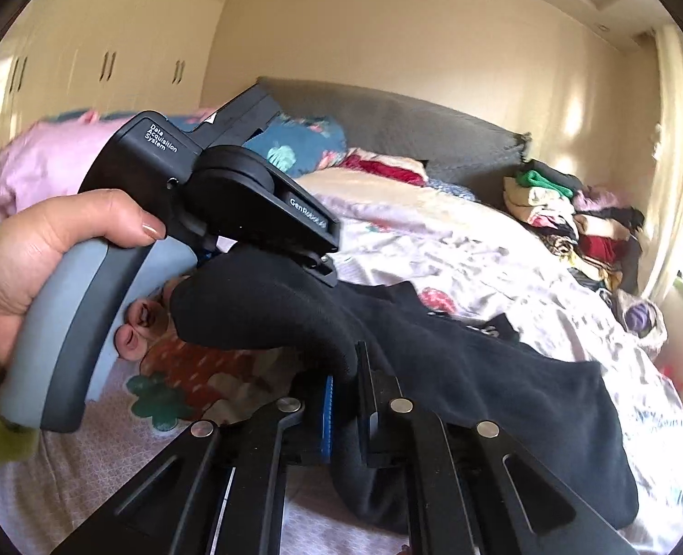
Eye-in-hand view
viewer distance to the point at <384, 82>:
176.5 cm
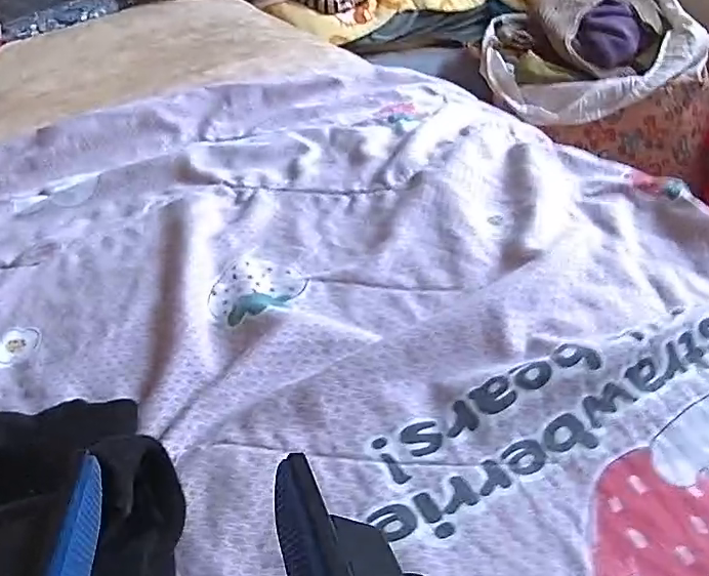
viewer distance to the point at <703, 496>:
20.3 cm
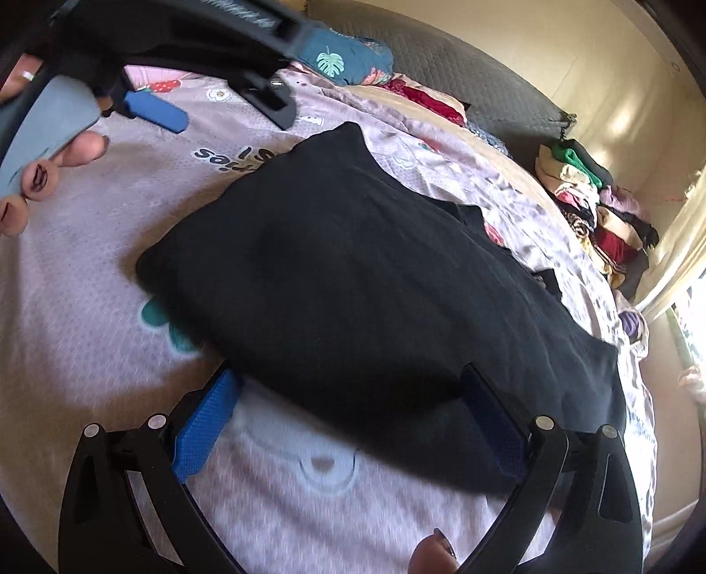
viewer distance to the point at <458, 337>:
12.6 cm
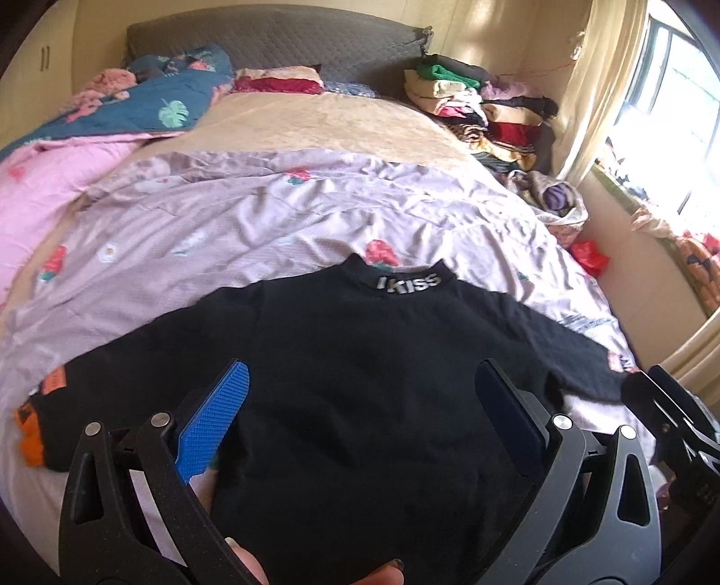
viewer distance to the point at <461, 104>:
124.9 cm
